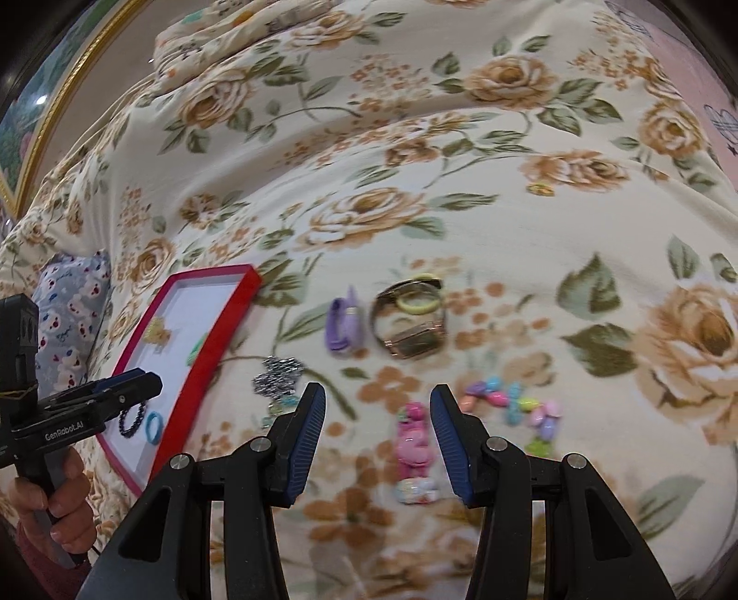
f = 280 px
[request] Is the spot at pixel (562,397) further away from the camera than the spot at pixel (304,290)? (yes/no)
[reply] No
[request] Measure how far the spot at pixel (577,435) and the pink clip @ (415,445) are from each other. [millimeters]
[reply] Estimated: 91 mm.
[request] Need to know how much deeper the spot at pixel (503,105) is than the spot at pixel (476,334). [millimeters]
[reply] The gap is 192 mm.
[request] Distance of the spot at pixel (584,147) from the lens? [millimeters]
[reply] Approximately 277 mm.
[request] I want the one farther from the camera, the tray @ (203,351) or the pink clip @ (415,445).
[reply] That's the tray.
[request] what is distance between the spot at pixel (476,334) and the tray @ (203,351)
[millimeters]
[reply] About 247 mm.
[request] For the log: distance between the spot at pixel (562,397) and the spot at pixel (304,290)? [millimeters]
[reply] 245 mm or so.
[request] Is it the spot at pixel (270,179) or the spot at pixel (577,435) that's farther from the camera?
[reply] The spot at pixel (270,179) is deeper.
